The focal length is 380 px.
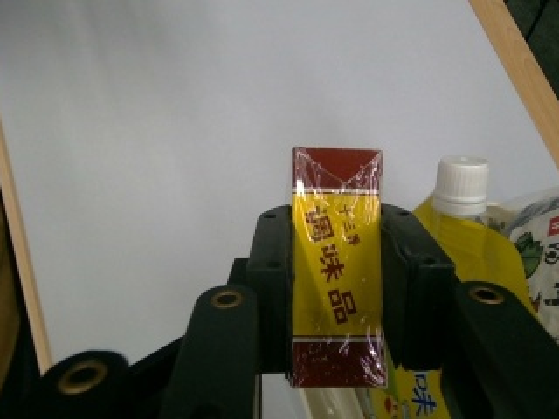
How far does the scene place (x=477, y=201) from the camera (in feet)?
0.473

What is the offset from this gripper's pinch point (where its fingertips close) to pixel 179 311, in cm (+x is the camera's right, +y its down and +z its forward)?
(-9.4, 7.4, 19.3)

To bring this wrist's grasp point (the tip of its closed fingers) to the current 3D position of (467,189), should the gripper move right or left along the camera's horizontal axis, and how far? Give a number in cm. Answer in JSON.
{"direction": "right", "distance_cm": 5.8}

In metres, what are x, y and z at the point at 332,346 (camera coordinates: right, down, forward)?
(0.013, 0.033, 0.091)

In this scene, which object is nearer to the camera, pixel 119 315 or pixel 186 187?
pixel 119 315

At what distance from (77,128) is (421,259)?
339 mm

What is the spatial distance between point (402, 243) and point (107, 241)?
0.932ft

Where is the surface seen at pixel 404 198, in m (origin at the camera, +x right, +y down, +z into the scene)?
(0.121, -0.011, 0.361)

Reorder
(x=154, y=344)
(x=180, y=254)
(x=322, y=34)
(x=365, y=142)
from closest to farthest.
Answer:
1. (x=154, y=344)
2. (x=180, y=254)
3. (x=365, y=142)
4. (x=322, y=34)

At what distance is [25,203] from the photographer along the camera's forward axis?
1.021 feet

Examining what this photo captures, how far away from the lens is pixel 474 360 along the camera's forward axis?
2.30 inches

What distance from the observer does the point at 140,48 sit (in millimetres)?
364

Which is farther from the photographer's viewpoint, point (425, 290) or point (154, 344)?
point (154, 344)

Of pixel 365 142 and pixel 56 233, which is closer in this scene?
pixel 56 233

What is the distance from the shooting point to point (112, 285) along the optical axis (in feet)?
0.996

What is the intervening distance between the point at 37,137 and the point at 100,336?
17.4 centimetres

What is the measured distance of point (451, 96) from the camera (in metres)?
0.403

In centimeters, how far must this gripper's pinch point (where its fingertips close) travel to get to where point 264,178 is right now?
23.9

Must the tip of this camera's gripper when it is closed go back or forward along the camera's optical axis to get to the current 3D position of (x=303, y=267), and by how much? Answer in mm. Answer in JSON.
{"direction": "back", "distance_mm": 18}

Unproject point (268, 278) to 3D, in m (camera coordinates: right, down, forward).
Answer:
(-0.002, 0.013, 0.074)

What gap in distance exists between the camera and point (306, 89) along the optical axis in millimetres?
379

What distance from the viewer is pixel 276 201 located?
34.1cm

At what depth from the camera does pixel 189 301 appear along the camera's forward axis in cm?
30.8

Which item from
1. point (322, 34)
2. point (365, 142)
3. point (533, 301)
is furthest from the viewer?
point (322, 34)

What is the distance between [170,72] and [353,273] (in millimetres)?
328

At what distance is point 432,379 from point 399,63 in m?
0.333

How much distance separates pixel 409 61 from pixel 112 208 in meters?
0.334
